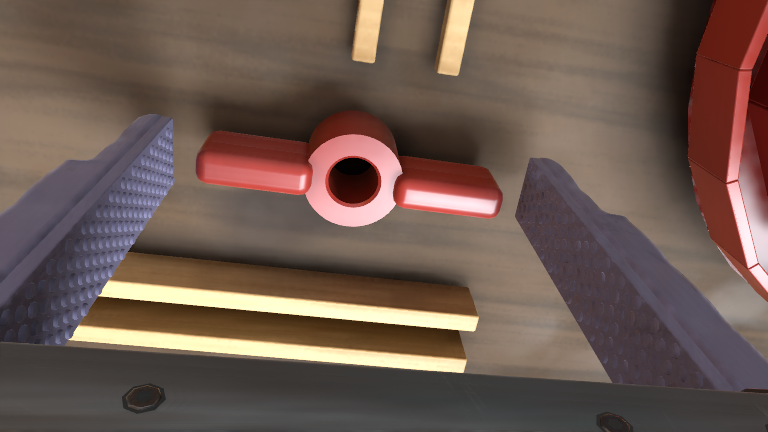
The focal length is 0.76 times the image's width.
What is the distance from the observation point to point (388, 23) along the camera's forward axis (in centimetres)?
20.5

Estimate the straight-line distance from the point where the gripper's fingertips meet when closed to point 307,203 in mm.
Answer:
35

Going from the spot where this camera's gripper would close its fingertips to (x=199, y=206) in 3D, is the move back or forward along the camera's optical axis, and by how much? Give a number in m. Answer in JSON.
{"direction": "forward", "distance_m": 0.024}

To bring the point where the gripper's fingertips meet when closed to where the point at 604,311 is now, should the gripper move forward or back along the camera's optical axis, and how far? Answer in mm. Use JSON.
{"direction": "back", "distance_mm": 62}

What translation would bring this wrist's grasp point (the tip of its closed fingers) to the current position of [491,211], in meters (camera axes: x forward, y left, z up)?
(-0.006, -0.048, -0.015)

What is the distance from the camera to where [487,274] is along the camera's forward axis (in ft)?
0.832

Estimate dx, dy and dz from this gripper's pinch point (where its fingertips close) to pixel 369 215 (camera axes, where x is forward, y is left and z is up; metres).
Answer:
(-0.001, -0.006, -0.016)

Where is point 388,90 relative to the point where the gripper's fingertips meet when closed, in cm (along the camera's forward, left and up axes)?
(0.8, -1.2, 3.0)

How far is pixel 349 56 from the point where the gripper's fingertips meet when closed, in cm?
4.0

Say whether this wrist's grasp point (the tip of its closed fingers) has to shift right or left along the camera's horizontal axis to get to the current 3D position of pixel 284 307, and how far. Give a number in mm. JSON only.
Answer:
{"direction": "left", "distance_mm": 28}

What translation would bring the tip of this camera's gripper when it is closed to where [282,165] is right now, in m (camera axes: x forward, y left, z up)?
(-0.016, 0.022, 0.000)

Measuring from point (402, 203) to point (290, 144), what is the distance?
4.5cm

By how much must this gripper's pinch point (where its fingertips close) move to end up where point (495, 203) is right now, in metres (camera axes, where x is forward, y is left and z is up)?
(-0.007, -0.049, -0.012)

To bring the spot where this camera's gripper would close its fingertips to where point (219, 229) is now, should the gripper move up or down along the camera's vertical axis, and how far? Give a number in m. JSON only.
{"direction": "down", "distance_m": 0.022}

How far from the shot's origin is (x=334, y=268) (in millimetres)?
248

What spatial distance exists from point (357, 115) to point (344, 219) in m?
0.038

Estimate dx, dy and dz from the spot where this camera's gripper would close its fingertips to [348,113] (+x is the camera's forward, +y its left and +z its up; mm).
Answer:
(7, 2, 21)

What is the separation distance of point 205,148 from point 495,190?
97 mm

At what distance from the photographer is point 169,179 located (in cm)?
19.6

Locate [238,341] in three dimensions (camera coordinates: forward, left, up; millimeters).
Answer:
(234, 58, -50)
